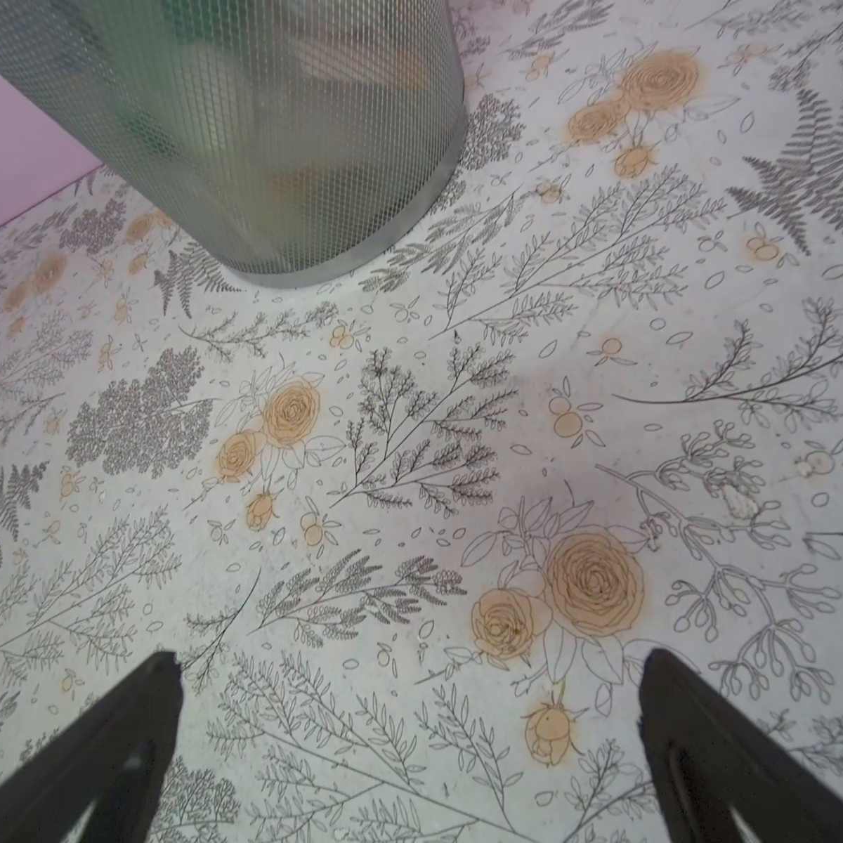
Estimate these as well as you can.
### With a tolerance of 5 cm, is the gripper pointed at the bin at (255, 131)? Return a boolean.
False

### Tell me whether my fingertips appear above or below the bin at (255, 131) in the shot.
Below.

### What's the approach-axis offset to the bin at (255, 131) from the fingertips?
~181 mm.

